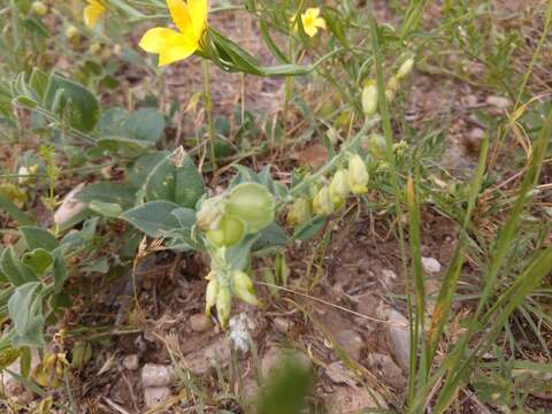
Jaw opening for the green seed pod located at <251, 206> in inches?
0.7 in
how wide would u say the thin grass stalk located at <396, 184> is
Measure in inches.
0.1 in
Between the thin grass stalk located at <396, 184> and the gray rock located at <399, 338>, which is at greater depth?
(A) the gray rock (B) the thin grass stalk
(A) the gray rock
